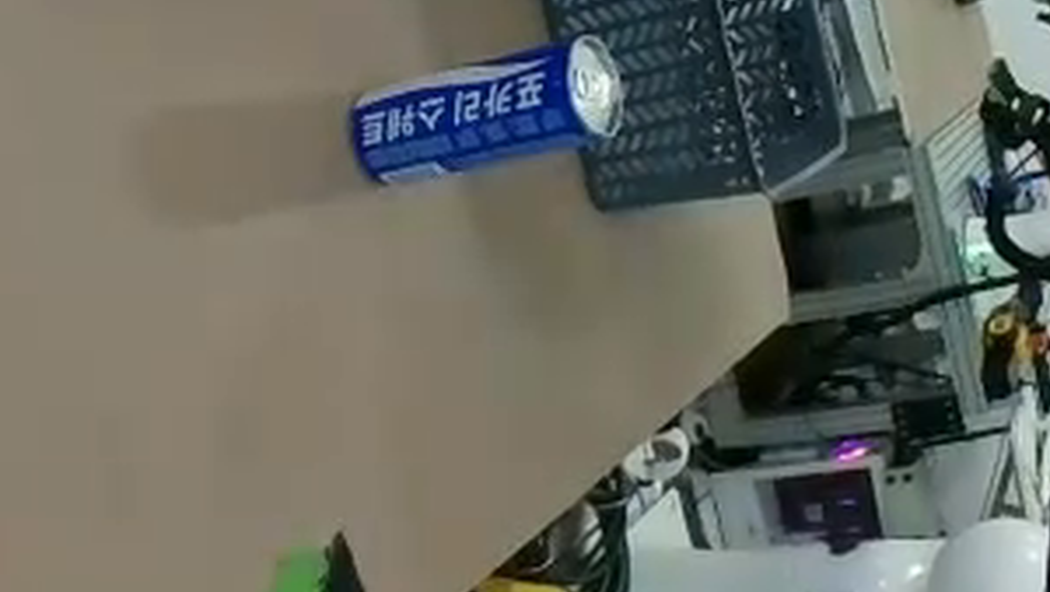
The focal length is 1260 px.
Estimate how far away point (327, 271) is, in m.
0.604
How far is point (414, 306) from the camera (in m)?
0.664
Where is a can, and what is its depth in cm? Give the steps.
Position in the image: (540, 99)
Endpoints: (356, 138), (620, 85)
Size in the image = sqrt((620 - 356)**2 + (138 - 85)**2) = 269 px
Real size ~ 14.1 cm
Distance = focal length * real size / size in the image = 1260 * 14.1 / 269 = 66.0 cm
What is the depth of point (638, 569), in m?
1.050
